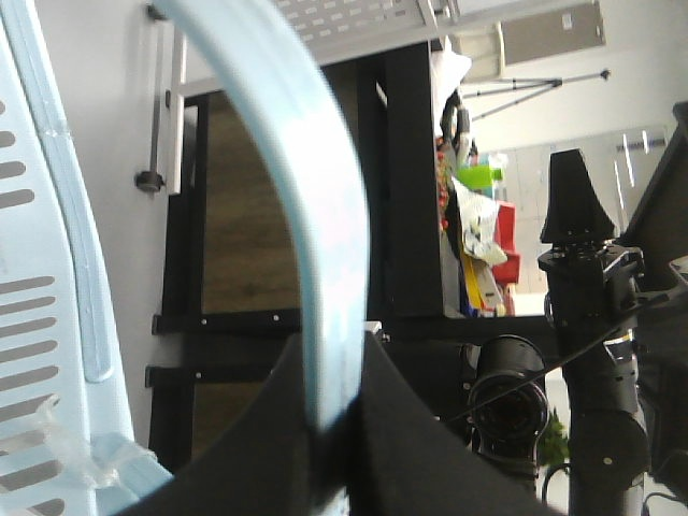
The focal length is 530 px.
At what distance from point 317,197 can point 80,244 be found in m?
0.243

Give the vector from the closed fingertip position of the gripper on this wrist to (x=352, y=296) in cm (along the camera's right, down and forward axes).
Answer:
(0.3, -2.0, -3.3)

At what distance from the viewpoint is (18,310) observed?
26.3cm

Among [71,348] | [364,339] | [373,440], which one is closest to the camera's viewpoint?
[373,440]

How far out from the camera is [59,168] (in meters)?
0.263

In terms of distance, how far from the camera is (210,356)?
1.345m

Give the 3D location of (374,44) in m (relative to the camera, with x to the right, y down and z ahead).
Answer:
(0.102, -0.433, 1.199)

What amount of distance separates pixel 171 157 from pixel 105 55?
28.4 cm

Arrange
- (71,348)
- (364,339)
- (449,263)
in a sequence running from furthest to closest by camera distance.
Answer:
(449,263) > (71,348) > (364,339)

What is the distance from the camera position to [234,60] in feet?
0.241

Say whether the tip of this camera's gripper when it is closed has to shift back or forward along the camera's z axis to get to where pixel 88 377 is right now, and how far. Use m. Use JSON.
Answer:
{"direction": "forward", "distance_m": 0.160}

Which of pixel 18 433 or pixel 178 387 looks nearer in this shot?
pixel 18 433

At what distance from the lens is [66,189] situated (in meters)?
0.272

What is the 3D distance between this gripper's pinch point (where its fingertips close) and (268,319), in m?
1.141

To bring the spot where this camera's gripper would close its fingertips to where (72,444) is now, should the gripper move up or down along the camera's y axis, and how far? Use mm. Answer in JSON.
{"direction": "down", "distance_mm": 77}

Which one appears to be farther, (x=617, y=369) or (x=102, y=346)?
(x=617, y=369)

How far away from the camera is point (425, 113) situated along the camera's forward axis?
1147 millimetres

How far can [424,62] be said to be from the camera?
1174 millimetres

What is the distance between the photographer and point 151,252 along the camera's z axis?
4.505 ft

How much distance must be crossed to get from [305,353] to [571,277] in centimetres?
37.1

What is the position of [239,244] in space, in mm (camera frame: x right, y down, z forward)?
(-225, 20, 1322)

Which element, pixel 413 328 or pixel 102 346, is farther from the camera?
pixel 413 328

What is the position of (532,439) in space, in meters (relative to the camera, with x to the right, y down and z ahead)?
(0.162, 0.161, 0.425)

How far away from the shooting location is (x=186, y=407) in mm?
1269

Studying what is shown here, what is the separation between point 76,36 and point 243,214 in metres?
0.556

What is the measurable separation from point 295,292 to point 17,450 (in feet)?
3.235

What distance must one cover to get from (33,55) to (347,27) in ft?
3.308
